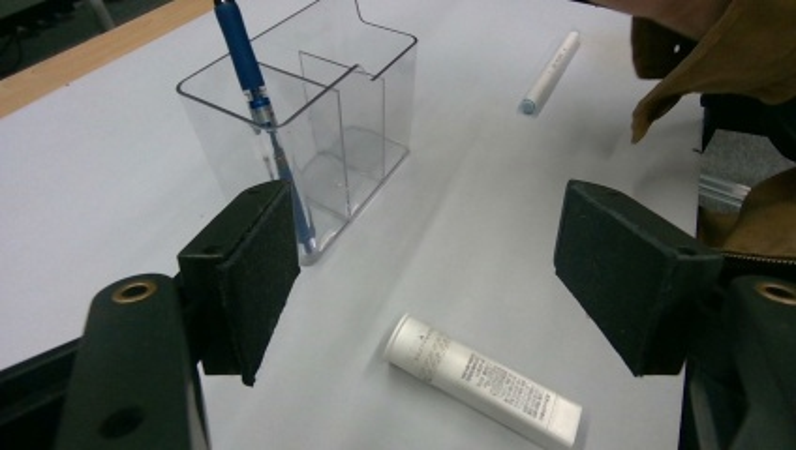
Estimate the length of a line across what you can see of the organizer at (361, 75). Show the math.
Actual span ~ 14.0 cm
Opposite edges: (226, 194), (381, 26)
Apparent span = sqrt((381 - 226)**2 + (194 - 26)**2) = 229 px
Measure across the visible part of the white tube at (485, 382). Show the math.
Actual span ~ 2.3 cm
Opposite edges: (473, 407), (496, 362)
Apparent span = sqrt((496 - 473)**2 + (407 - 362)**2) = 51 px
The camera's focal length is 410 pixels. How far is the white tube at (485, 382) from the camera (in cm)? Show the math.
Depth = focal length * actual span / apparent span = 410 * 2.3 / 51 = 18.5 cm
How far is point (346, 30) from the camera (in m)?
0.26
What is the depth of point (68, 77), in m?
0.39
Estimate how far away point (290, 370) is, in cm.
20.4
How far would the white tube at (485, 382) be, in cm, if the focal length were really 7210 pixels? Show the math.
Depth = focal length * actual span / apparent span = 7210 * 2.3 / 51 = 325.2 cm
